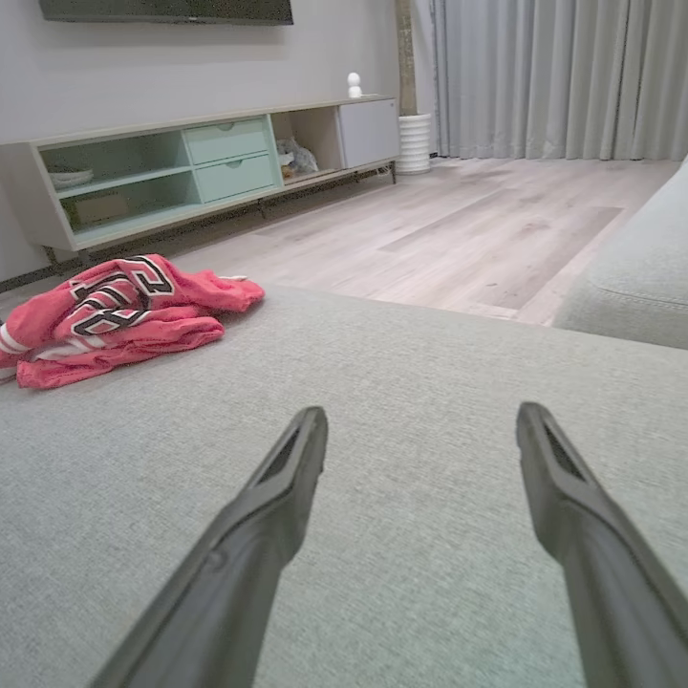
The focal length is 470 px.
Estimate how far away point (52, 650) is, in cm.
18.0
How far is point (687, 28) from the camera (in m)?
2.70
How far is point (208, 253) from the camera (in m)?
2.00
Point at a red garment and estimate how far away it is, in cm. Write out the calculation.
Pixel: (128, 313)
Edge pixels: (102, 263), (131, 362)
Apparent size = √((131 - 102)² + (362 - 263)²) = 103 px
Physical size ≈ 8.0 cm
Depth = focal length · physical size / apparent size = 470 · 8.0 / 103 = 36.5 cm
